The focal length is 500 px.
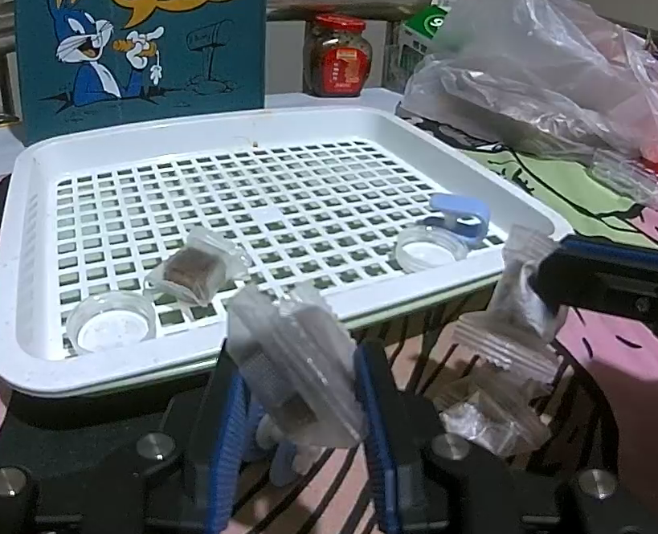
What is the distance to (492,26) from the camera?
44.5 centimetres

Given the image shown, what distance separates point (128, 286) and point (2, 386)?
0.271 ft

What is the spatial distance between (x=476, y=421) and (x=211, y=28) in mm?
433

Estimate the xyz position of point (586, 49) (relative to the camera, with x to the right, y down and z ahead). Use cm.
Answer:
(27.6, -22.2, 43.2)

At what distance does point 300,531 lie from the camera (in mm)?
154

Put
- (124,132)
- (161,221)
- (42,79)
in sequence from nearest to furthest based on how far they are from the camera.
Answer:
(161,221) < (124,132) < (42,79)

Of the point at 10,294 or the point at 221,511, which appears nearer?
the point at 221,511

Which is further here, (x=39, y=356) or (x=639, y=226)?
(x=639, y=226)

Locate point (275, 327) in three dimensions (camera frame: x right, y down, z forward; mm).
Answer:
(-11, 12, 100)

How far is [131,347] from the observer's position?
16.9cm

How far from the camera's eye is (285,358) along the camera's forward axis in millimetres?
100

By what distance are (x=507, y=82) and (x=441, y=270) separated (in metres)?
0.338

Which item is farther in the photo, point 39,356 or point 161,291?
point 161,291

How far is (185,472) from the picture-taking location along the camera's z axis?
0.250ft

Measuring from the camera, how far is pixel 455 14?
1.568 feet

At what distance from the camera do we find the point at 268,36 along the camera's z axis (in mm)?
1649

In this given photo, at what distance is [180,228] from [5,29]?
14.01 inches

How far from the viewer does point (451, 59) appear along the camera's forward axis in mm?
505

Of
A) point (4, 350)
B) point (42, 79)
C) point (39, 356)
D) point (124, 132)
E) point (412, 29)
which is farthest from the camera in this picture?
point (412, 29)

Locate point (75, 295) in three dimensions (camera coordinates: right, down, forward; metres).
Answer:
(-0.126, 0.016, 0.224)

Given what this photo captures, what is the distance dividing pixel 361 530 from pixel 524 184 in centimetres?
32.8

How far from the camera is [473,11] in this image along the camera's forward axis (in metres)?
0.455
